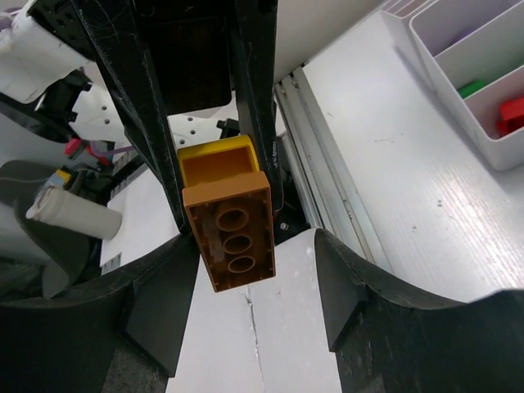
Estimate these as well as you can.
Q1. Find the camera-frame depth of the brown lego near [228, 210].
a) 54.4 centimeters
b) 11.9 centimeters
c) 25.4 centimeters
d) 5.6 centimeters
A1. b)

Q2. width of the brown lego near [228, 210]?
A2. 3.0 centimeters

